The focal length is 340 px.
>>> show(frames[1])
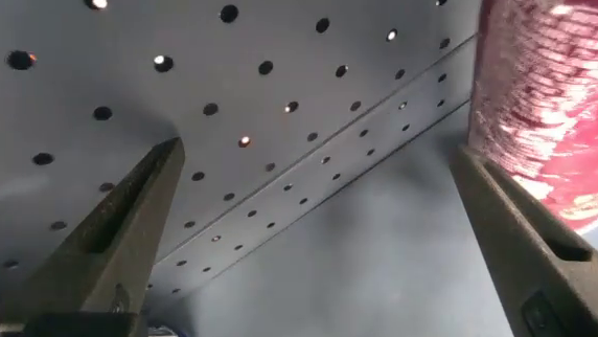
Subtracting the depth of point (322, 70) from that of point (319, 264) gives 0.065 metres.
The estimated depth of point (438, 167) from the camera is 0.206 metres.
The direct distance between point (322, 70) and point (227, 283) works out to 0.148 metres.
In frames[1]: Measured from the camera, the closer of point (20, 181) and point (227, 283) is point (20, 181).
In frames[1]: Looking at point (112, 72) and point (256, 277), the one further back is point (256, 277).
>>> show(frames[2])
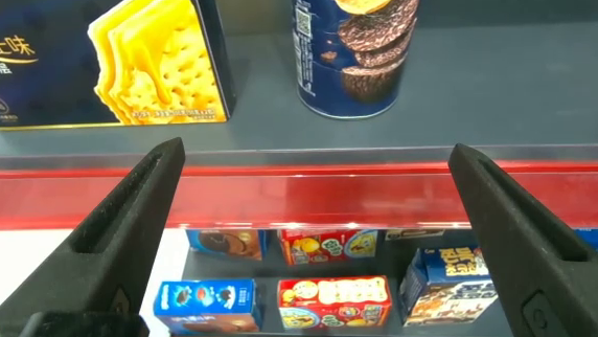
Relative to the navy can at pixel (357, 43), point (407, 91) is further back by 0.051 metres.
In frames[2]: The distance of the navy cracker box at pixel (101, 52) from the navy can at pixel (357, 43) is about 0.131 metres.
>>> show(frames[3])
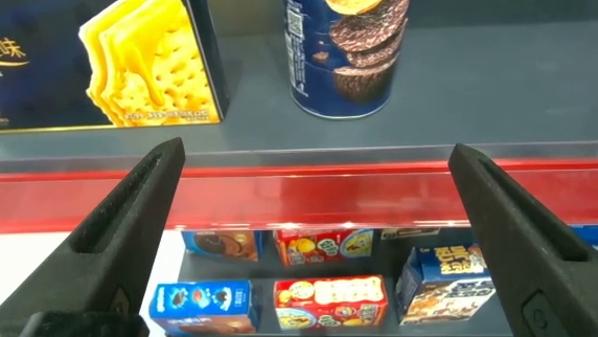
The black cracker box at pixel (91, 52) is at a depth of 0.172 metres.
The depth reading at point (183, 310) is 0.441 metres.
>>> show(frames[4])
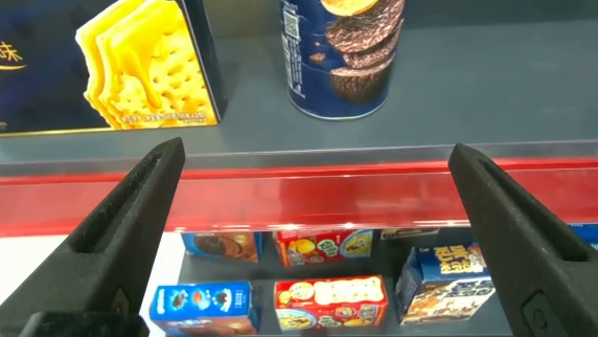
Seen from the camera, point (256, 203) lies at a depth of 0.202 metres.
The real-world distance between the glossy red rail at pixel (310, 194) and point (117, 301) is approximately 0.131 metres.
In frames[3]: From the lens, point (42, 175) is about 0.198 metres away.
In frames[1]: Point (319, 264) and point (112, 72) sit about 0.152 metres from each other.
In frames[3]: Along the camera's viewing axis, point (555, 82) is 0.225 metres out.
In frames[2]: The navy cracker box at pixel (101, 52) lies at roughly 0.173 metres from the camera.
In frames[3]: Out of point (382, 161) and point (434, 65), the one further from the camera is point (434, 65).
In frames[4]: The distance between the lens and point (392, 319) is 0.488 metres.
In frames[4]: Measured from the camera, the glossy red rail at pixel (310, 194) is 0.198 metres away.
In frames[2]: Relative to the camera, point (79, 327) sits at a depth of 0.062 metres.
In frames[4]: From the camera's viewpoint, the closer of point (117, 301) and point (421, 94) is point (117, 301).
